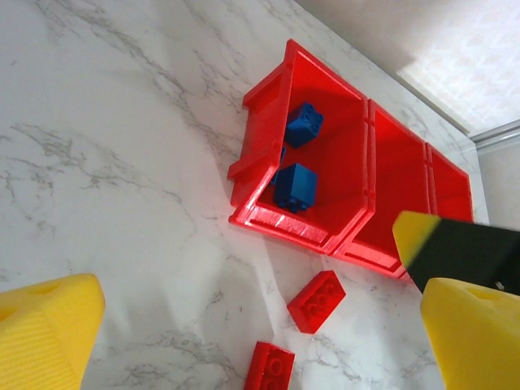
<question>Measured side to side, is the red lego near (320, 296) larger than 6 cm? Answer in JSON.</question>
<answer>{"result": false}</answer>
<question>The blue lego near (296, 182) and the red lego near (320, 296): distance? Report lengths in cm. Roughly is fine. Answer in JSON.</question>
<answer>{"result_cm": 12}</answer>
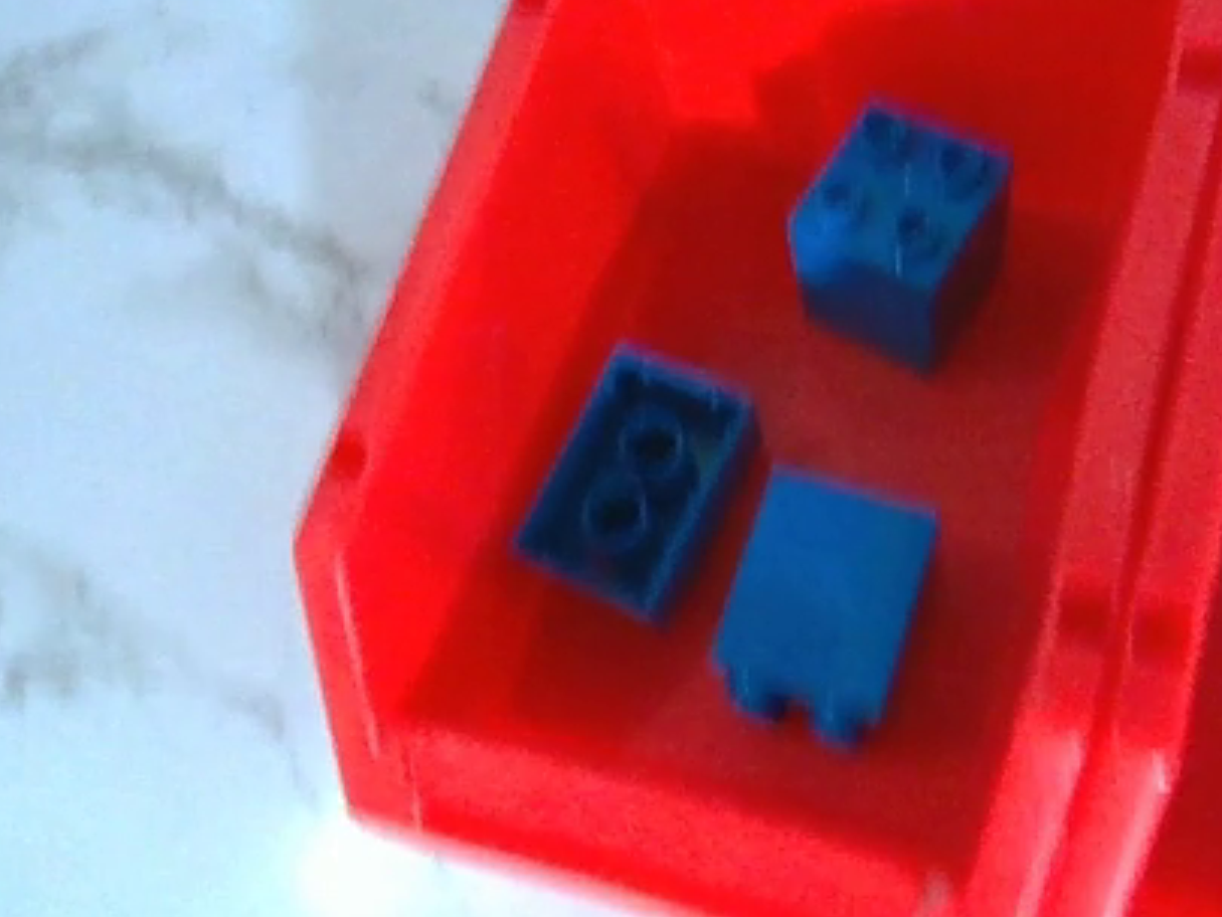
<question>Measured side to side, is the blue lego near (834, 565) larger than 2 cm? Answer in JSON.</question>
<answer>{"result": true}</answer>
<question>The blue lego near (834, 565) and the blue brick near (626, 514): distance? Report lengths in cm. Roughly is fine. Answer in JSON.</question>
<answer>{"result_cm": 5}</answer>
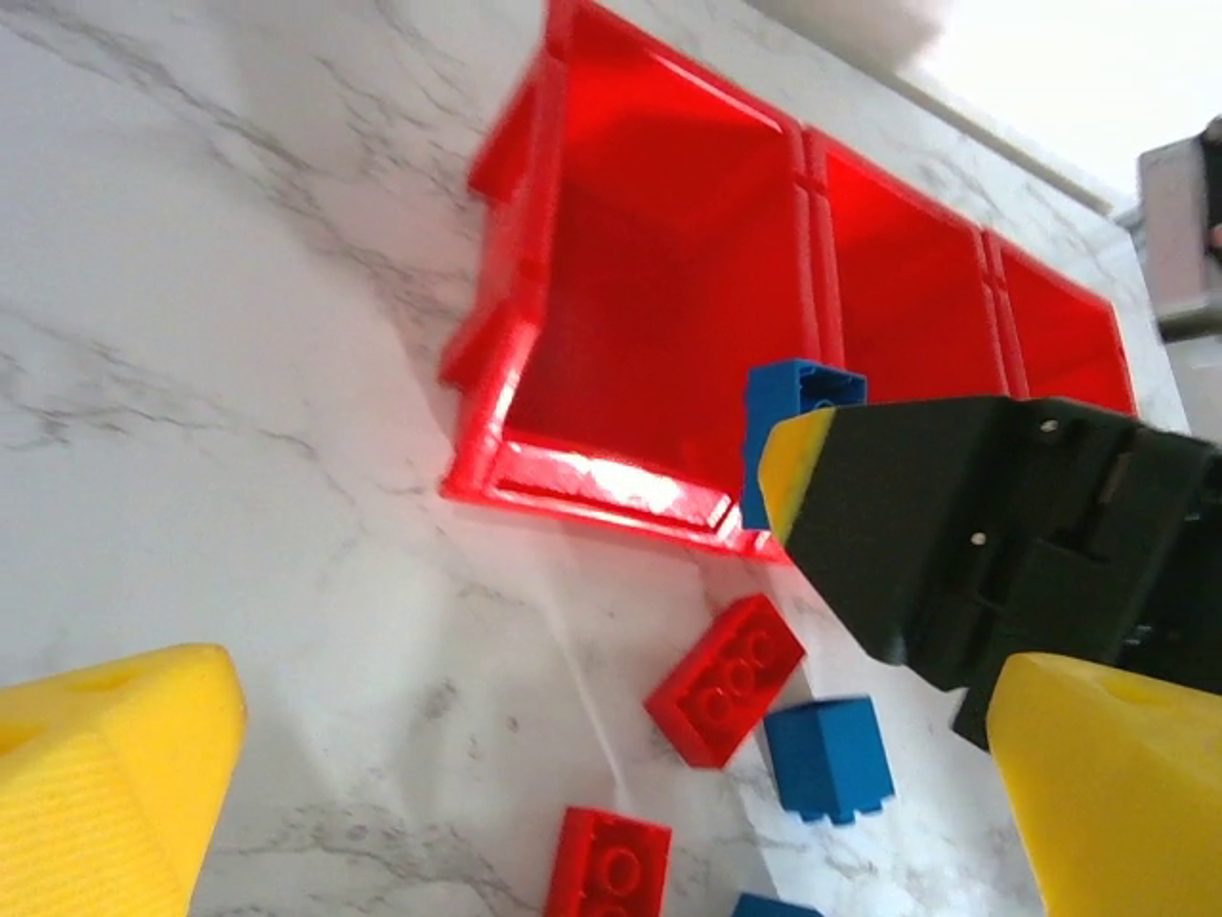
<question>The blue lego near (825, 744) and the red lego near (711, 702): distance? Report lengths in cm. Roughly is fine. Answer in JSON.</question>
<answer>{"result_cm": 5}</answer>
